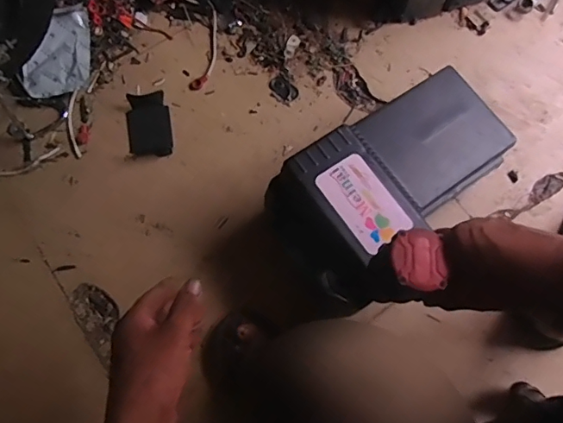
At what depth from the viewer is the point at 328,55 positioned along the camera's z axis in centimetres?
86.1

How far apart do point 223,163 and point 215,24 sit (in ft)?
0.866

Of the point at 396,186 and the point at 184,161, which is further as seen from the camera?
the point at 184,161

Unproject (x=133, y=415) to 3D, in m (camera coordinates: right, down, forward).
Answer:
(-0.112, 0.154, 0.369)

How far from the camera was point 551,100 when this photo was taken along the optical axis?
84.3 cm

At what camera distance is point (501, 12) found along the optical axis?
2.909ft

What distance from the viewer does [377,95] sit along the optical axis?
0.851 metres

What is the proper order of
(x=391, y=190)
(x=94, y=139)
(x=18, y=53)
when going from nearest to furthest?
1. (x=391, y=190)
2. (x=18, y=53)
3. (x=94, y=139)

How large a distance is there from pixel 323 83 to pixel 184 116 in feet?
0.811

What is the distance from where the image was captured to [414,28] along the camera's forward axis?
877 millimetres

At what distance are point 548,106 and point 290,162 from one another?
0.509 m

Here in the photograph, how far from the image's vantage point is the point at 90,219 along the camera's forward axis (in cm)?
78.4

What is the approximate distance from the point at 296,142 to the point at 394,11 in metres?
0.302

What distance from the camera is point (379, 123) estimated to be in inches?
27.19

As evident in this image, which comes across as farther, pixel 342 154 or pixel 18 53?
pixel 18 53

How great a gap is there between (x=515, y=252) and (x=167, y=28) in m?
0.708

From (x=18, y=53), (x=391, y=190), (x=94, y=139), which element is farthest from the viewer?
(x=94, y=139)

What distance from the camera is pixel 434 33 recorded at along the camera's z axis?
876mm

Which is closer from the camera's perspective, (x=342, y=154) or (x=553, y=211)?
(x=342, y=154)

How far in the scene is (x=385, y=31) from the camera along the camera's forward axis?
2.854ft

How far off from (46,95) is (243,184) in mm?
369

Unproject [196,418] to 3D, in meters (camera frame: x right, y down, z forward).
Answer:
(-0.126, 0.305, 0.720)

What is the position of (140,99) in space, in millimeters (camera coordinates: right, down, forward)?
(-237, -188, 824)
